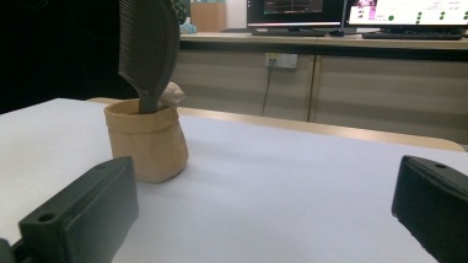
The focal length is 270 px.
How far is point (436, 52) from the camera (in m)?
1.16
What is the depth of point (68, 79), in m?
1.24
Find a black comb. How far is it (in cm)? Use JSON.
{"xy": [148, 46], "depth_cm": 21.0}
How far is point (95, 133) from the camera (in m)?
0.42
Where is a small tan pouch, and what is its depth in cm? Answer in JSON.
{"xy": [146, 144], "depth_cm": 27.2}
